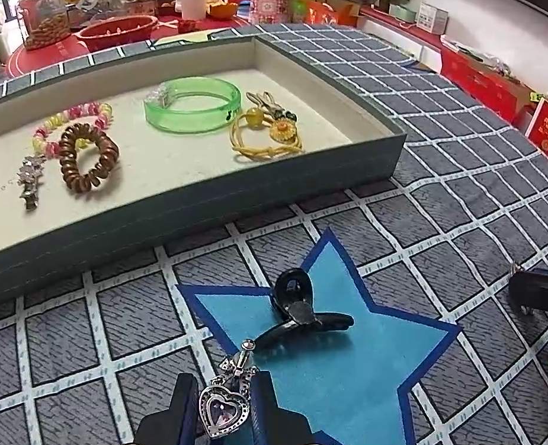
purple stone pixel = (222, 411)
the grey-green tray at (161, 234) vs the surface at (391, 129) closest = grey-green tray at (161, 234)
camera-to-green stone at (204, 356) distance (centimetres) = not in view
